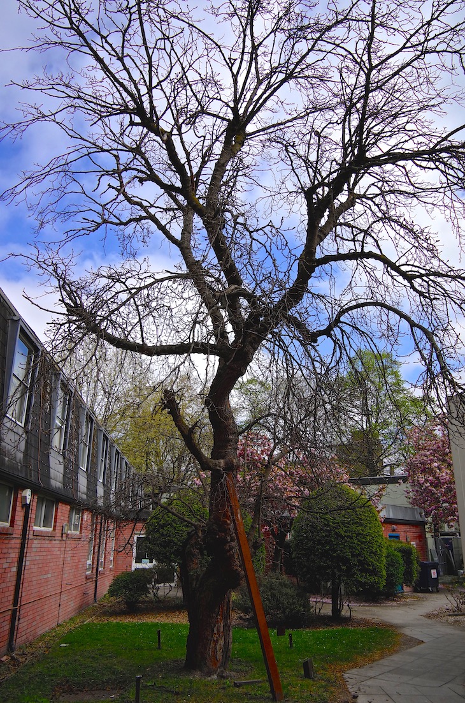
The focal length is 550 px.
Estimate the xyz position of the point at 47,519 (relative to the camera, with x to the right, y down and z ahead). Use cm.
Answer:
(-424, 385, 1255)

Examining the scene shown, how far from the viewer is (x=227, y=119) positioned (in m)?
8.22

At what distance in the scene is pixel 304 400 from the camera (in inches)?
255

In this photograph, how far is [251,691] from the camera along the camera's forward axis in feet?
22.1

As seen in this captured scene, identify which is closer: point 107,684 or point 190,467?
point 107,684

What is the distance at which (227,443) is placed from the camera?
294 inches

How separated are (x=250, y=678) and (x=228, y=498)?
2661 millimetres

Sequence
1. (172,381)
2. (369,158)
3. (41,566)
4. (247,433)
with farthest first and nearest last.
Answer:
(41,566) → (247,433) → (369,158) → (172,381)

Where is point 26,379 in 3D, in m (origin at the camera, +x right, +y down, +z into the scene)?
(-2.04, 0.27, 5.42)

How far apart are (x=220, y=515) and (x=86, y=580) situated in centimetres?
1257

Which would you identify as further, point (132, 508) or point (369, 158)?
point (132, 508)

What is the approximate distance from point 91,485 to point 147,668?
10.4 metres

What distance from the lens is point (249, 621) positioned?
45.0 feet

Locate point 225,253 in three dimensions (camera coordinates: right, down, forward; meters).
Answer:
(-0.08, -1.14, 6.36)

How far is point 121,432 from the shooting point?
30.8 meters

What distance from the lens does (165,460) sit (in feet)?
51.9

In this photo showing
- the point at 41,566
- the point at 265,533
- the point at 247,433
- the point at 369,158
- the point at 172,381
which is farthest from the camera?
the point at 265,533

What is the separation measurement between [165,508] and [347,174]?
530cm

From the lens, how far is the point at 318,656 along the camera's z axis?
31.0ft

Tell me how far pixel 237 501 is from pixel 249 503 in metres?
4.56

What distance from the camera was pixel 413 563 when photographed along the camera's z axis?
2203 cm

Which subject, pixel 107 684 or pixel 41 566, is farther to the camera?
pixel 41 566

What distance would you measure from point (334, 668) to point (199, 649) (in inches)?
103
